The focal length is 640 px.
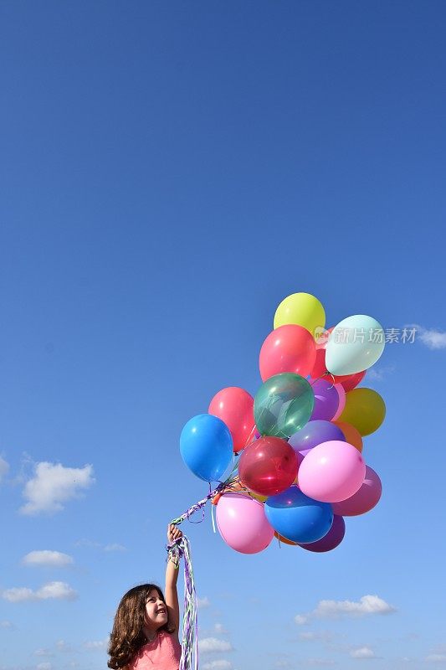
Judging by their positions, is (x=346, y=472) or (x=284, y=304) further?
(x=284, y=304)

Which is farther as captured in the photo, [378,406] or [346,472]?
[378,406]

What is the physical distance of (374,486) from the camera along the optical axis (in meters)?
5.02

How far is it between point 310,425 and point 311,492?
1.98 feet

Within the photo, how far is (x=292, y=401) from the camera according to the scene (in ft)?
15.2

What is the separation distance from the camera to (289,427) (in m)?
4.73

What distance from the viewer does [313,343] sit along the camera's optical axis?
5.09 m

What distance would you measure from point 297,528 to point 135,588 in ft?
3.97

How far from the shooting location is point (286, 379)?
15.4 feet

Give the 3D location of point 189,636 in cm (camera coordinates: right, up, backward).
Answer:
(-21, -192, -407)

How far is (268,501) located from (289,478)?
0.32 meters

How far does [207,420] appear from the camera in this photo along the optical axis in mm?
4910

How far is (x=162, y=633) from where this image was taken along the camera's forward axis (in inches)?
151

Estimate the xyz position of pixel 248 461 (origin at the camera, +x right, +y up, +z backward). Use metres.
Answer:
(0.18, -0.90, -4.54)

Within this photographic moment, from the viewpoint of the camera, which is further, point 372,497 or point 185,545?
point 372,497

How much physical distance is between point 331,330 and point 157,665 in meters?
2.85

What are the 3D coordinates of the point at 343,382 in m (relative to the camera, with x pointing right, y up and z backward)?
(1.01, -0.40, -5.37)

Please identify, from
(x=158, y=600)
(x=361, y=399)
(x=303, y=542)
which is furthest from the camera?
(x=361, y=399)

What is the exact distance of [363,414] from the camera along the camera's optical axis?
5.41 metres

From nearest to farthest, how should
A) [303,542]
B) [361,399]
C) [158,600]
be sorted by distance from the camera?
1. [158,600]
2. [303,542]
3. [361,399]

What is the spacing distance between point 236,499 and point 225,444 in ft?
1.37

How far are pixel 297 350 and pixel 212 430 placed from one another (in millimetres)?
897

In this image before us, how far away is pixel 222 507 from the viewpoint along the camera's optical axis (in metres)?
4.82
